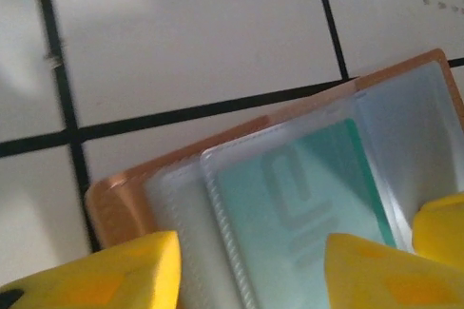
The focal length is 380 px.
The teal credit card located at (319, 193) lies at roughly 12.1 cm from the camera.
The left/right displacement of the teal credit card located at (319, 193) relative to the tool tip is 2.2 cm right.
